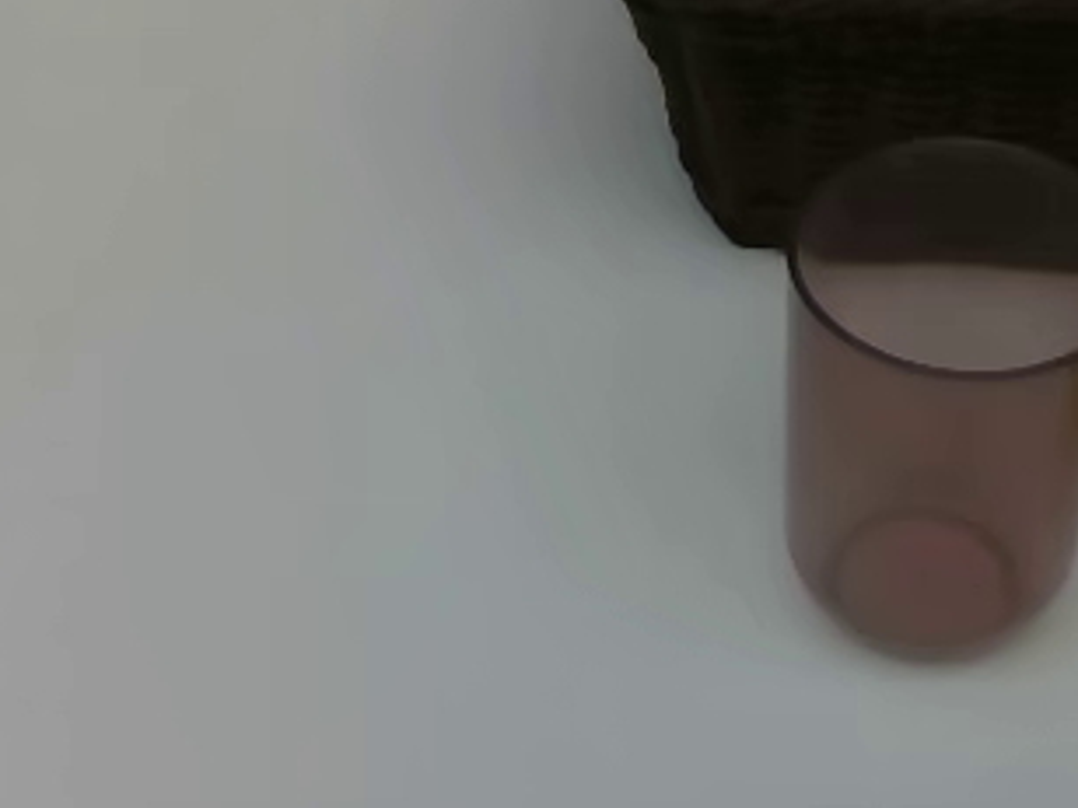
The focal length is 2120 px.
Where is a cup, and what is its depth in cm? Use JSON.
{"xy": [964, 400], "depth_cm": 38.2}
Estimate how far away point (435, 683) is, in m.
0.45
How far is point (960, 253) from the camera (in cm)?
40.0
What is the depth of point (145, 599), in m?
0.46
